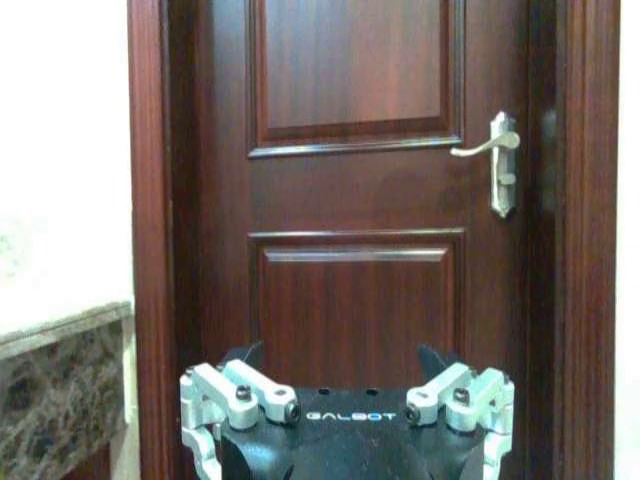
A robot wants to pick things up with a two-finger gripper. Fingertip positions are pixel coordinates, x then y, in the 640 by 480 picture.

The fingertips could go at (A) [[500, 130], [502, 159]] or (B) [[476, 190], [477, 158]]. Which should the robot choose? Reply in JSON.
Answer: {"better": "A", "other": "finger_hits_object"}

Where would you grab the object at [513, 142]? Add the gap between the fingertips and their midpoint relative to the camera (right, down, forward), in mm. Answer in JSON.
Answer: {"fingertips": [[480, 138], [481, 162]], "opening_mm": 34, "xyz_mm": [293, -134, 608]}

